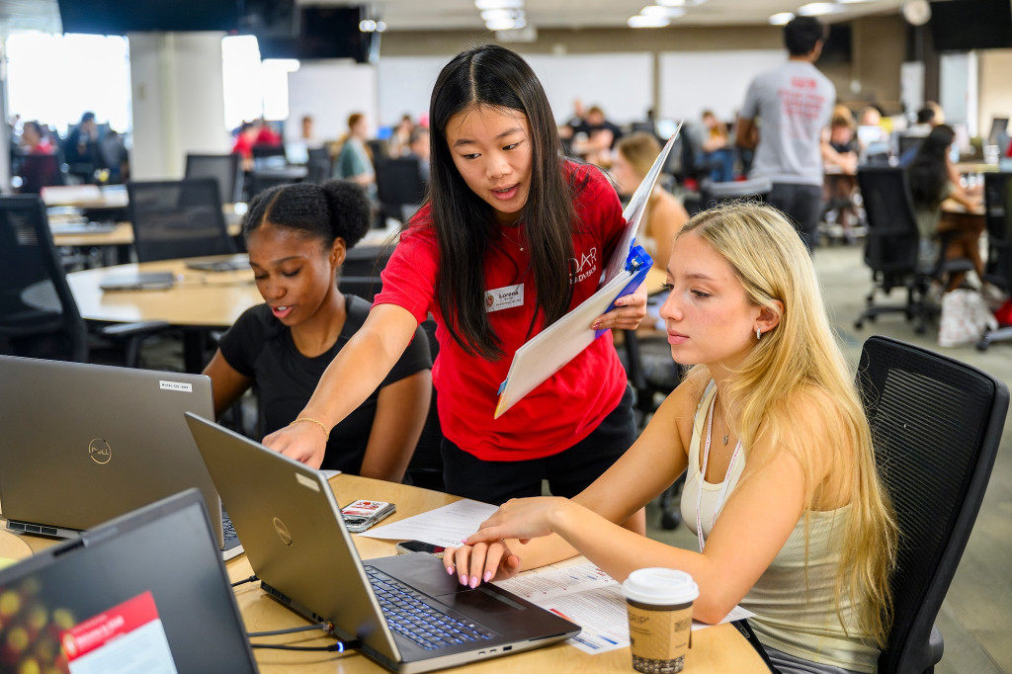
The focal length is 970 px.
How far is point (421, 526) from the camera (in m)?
1.480
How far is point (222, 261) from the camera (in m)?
3.934
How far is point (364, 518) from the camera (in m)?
1.537
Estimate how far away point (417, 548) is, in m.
1.385
